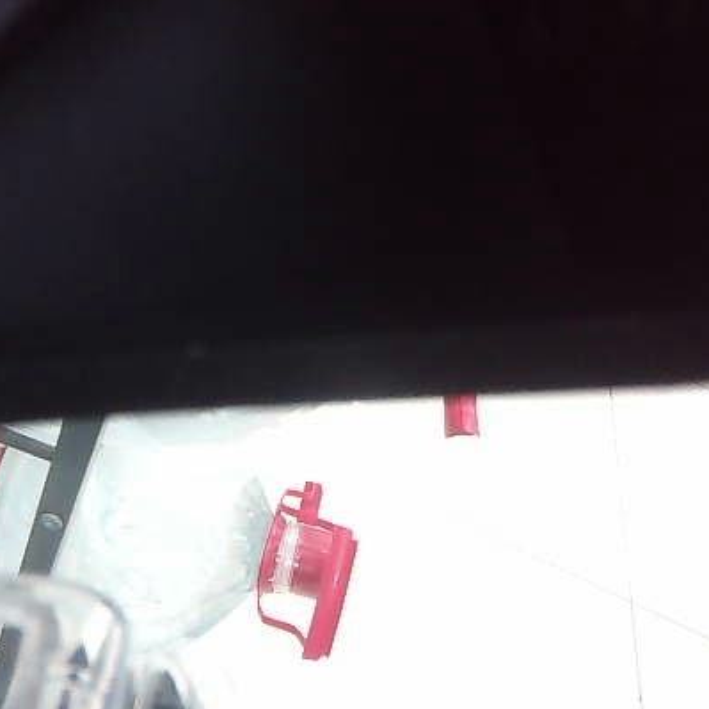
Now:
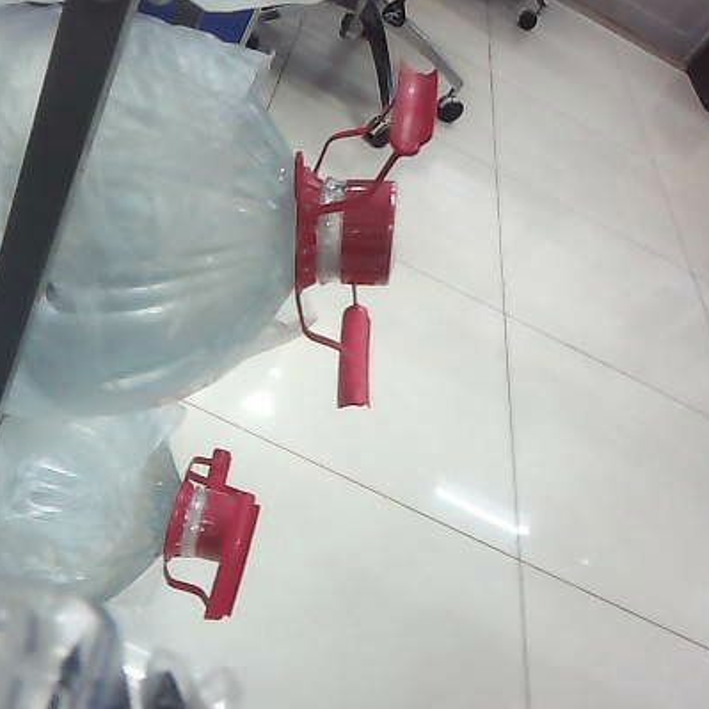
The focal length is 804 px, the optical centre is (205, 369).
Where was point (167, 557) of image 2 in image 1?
[260, 592]
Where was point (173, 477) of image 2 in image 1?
[264, 510]
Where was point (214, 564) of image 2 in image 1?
[310, 602]
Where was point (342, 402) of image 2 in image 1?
[448, 432]
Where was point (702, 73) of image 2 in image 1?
out of view
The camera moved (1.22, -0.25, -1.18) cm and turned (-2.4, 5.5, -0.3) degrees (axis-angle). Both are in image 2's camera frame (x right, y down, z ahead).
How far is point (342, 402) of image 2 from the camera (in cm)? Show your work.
In image 1: (448, 432)
Lens distortion: small
Without the rotation = (448, 432) rotated by (2.4, -5.5, 0.3) degrees = (365, 398)
Parallax in x = 365 − 342 = 23 px
Pixels from centre = 365 − 205 = 160 px
Depth = (focal length × move right − pixels from centre × move ahead) ÷ parallax = (804 × 1.22 − 160 × (-1.18)) ÷ 23 = (980.88 − (-188.8)) ÷ 23 = 1169.68 ÷ 23 = 50.9 cm
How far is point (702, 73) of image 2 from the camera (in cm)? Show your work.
In image 1: out of view, so can't triangulate
Depth by eye ≈ 327.9 cm
